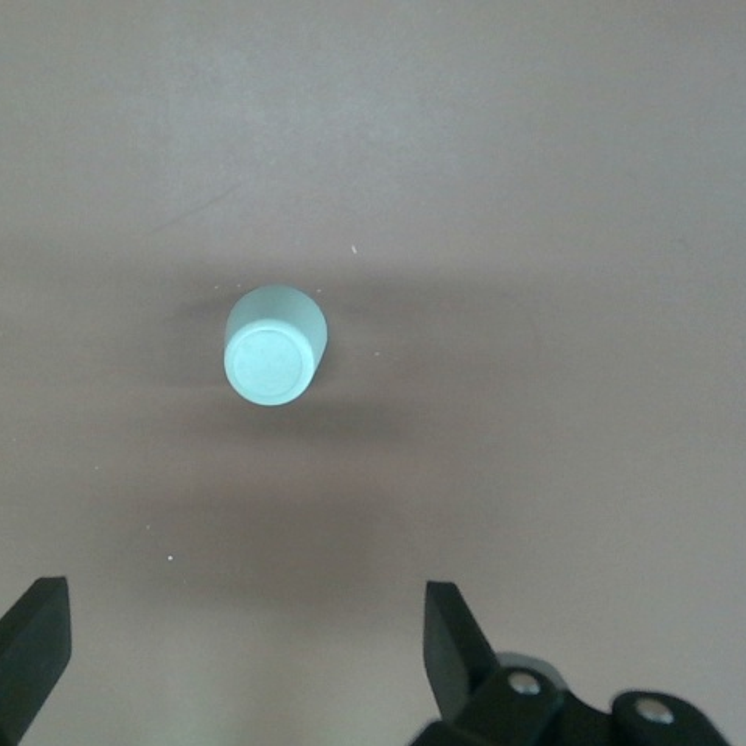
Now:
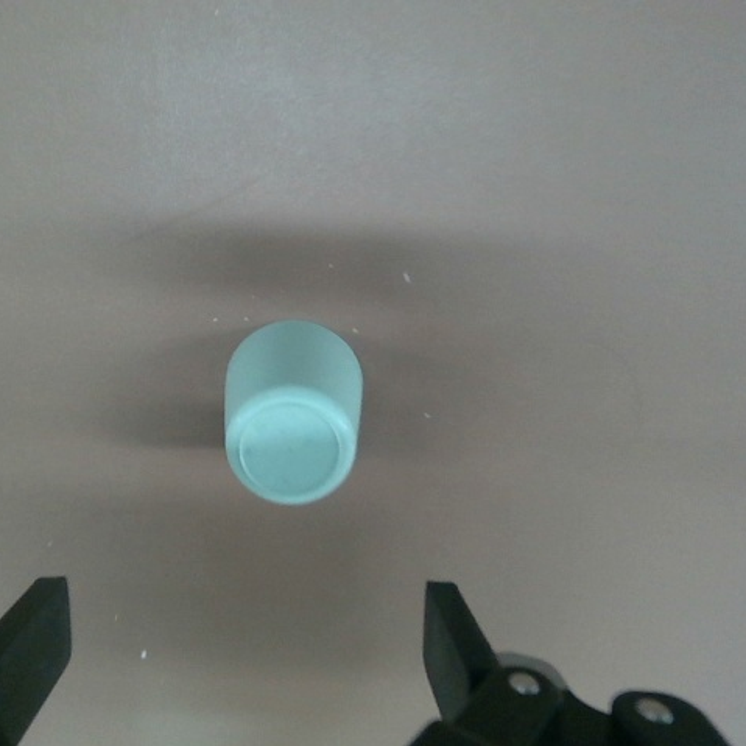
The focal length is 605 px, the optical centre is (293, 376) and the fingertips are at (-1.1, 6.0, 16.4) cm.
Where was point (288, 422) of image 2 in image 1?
[266, 344]
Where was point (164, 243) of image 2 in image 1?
[177, 233]
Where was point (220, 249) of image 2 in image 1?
[218, 236]
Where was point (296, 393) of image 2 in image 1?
[272, 324]
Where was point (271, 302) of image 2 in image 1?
[257, 272]
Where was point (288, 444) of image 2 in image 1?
[266, 359]
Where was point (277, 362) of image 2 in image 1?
[260, 305]
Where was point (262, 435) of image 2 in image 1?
[248, 353]
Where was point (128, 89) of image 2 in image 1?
[148, 125]
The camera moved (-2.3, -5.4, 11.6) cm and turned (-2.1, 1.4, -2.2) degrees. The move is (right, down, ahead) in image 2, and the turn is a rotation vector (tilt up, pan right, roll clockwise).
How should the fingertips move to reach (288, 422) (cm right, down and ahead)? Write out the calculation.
Match in image 1: (266, 344)
Lens distortion: small
With the camera's turn undone = (266, 344) rotated by (2.1, -1.4, 2.2) degrees = (253, 320)
Disparity in y = 320 - 422 = -102 px
Pixels from centre = 320 - 376 = -56 px
Depth = (focal length * move down - pixels from centre * move ahead) / disparity = (605 * (-5.4) - (-56) * 11.6) / (-102) = (-3267 - (-649.6)) / (-102) = -2617.4 / (-102) = 25.7 cm
Right of the camera = (x - centre x) * depth / focal length = (288 - 293) * 25.7 / 605 = -0.2 cm
Down from the camera = (y - centre y) * depth / focal length = (422 - 376) * 25.7 / 605 = 2.0 cm
From the fingertips = (right, down, depth) - fingertips = (-0.2, 2.0, 25.7) - (-1.1, 6.0, 16.4) = (0.9, -4.0, 9.3) cm
Between the fingers? no
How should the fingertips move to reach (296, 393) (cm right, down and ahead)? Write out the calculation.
Match in image 1: (272, 324)
Lens distortion: small
With the camera's turn undone = (272, 324) rotated by (2.1, -1.4, 2.2) degrees = (260, 300)
Disparity in y = 300 - 393 = -93 px
Pixels from centre = 300 - 376 = -76 px
Depth = (focal length * move down - pixels from centre * move ahead) / disparity = (605 * (-5.4) - (-76) * 11.6) / (-93) = (-3267 - (-881.6)) / (-93) = -2385.4 / (-93) = 25.6 cm
Right of the camera = (x - centre x) * depth / focal length = (296 - 293) * 25.6 / 605 = 0.1 cm
Down from the camera = (y - centre y) * depth / focal length = (393 - 376) * 25.6 / 605 = 0.7 cm
From the fingertips = (right, down, depth) - fingertips = (0.1, 0.7, 25.6) - (-1.1, 6.0, 16.4) = (1.2, -5.3, 9.2) cm
Between the fingers? no
